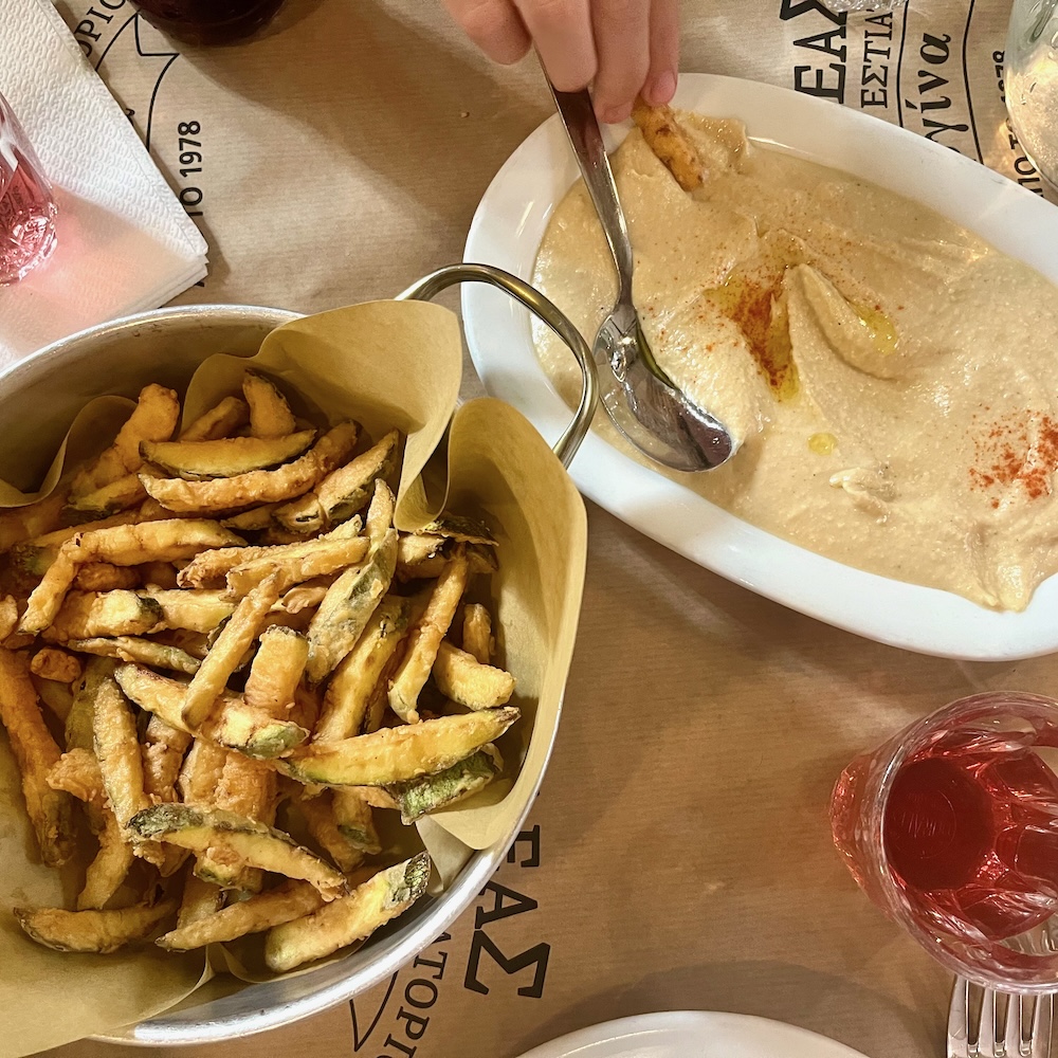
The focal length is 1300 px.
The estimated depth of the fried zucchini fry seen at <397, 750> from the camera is 36.6 cm.
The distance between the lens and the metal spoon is 48.1 cm.
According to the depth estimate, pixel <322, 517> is 40.6 cm from the camera.
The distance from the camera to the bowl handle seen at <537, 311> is 40.0 cm.
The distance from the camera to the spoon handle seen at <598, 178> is 48.5 cm.
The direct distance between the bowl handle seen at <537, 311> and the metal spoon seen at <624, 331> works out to 8.8 cm.
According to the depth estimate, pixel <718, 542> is 45.0 cm from the camera.
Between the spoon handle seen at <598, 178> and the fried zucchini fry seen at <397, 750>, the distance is 23.5 cm.
